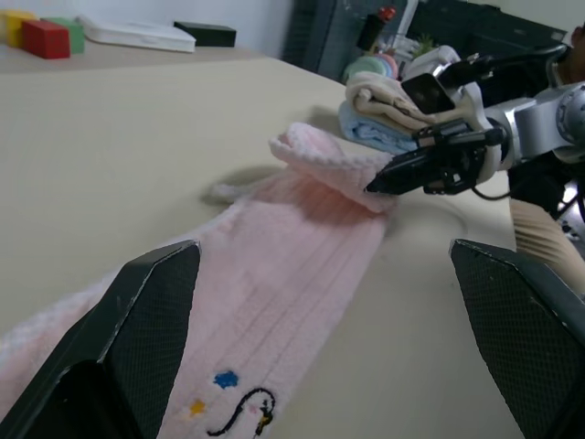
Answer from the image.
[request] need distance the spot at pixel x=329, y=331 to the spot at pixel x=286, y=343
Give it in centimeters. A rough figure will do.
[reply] 3cm
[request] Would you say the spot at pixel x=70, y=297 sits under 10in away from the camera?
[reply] yes
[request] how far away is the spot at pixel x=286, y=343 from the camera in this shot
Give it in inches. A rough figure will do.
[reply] 8in
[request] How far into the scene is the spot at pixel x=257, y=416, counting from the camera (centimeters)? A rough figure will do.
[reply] 16cm
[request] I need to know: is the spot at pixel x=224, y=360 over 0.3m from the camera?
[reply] no
